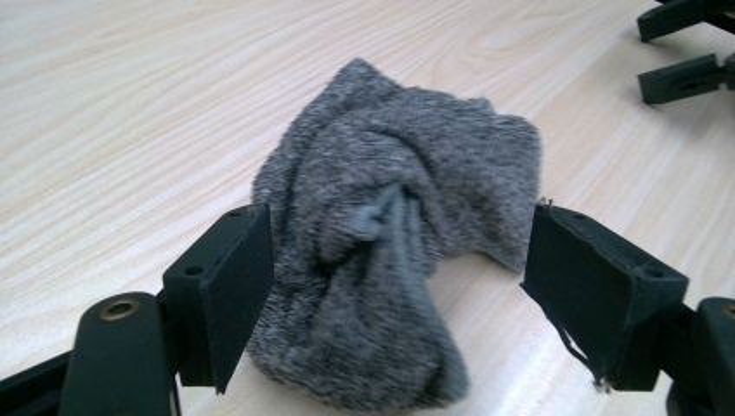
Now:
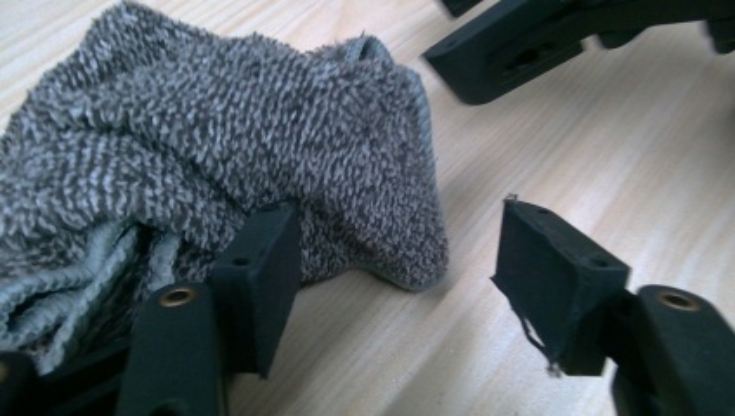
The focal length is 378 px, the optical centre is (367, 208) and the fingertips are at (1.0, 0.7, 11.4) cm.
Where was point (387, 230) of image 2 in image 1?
[519, 223]
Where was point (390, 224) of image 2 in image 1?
[522, 219]
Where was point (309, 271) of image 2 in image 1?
[454, 246]
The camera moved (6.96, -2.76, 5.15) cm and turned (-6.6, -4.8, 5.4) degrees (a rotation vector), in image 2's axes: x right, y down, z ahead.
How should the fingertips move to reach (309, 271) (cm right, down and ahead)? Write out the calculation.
Same point in image 1: (454, 246)
Lens distortion: small
With the camera's turn undone = (454, 246) rotated by (6.6, 4.8, -5.4) degrees = (489, 193)
Shift in x = 489 − 309 = 180 px
Pixels from centre = 489 − 367 = 122 px
Depth = (focal length × move right − pixels from centre × move ahead) / shift = (378 × 6.96 − 122 × 5.15) / 180 = (2630.88 − 628.3) / 180 = 2002.58 / 180 = 11.1 cm
Right of the camera = (x − centre x) × depth / focal length = (309 − 367) × 11.1 / 378 = -1.7 cm
Down from the camera = (y − centre y) × depth / focal length = (271 − 208) × 11.1 / 378 = 1.8 cm
From the fingertips = (right, down, depth) − fingertips = (-1.7, 1.8, 11.1) − (1.0, 0.7, 11.4) = (-2.7, 1.1, -0.3) cm
Between the fingers? maybe
